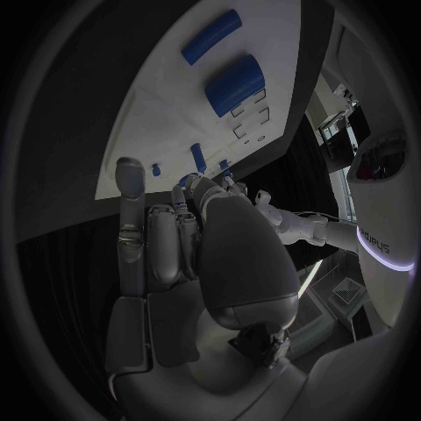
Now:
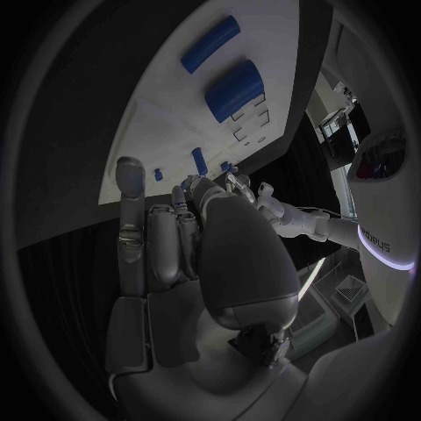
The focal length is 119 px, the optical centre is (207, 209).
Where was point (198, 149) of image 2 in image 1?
[197, 145]
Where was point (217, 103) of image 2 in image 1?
[218, 97]
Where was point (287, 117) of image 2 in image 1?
[287, 116]
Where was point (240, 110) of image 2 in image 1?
[241, 106]
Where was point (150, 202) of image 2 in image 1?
[149, 200]
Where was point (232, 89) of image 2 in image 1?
[233, 82]
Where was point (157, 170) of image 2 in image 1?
[155, 165]
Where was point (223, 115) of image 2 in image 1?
[223, 109]
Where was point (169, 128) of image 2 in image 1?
[168, 121]
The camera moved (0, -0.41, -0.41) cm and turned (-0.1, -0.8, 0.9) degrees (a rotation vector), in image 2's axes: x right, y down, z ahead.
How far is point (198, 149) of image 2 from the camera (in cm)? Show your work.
Match in image 1: (197, 145)
Lens distortion: too large to triangulate
Depth by eye ≈ 18.4 cm
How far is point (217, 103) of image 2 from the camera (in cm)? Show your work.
Match in image 1: (218, 97)
Lens distortion: too large to triangulate
Depth by eye ≈ 9.8 cm
